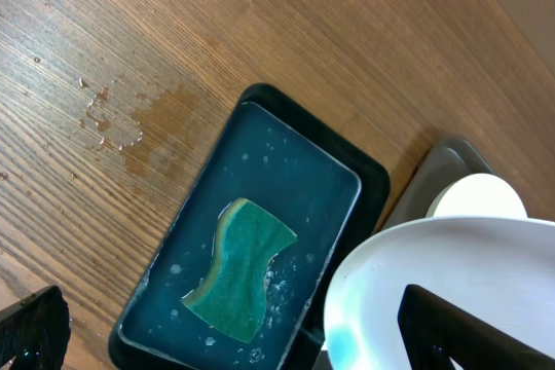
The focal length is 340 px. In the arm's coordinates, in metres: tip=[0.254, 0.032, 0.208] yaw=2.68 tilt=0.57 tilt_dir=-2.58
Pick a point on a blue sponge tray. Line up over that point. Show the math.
Blue sponge tray: pixel (295, 175)
Spot straight below the gripper: (154, 227)
Gap right in the picture ≈ 0.141 m
Gap up in the picture ≈ 0.052 m
Picture right, in the arm's axes = (cos(yaw), sin(yaw)) = (cos(2.68), sin(2.68)) = (-0.895, 0.445)
Picture up, in the arm's axes = (-sin(yaw), cos(yaw)) = (-0.445, -0.895)
Move = gap right × picture right + gap up × picture up = 0.141 × (-0.895, 0.445) + 0.052 × (-0.445, -0.895) = (-0.149, 0.016) m
Target = tip + move = (0.254, 0.032) + (-0.149, 0.016) = (0.105, 0.048) m
Length of the move = √((-0.149)² + 0.016²) = 0.150 m
Lined up before moving (within 0.02 m)? 0.150 ≥ 0.02, so no
